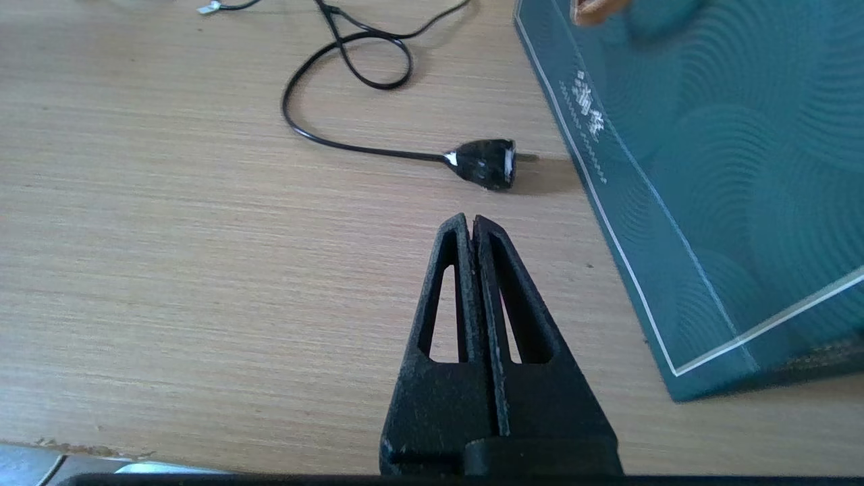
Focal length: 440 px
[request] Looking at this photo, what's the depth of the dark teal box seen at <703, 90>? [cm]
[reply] 16.1 cm
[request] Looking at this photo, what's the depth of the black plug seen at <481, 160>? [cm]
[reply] 25.5 cm
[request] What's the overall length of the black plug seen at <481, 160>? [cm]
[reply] 4.0 cm
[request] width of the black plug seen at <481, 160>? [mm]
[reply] 26 mm
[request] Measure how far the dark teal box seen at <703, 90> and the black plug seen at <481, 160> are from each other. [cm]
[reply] 11.9 cm
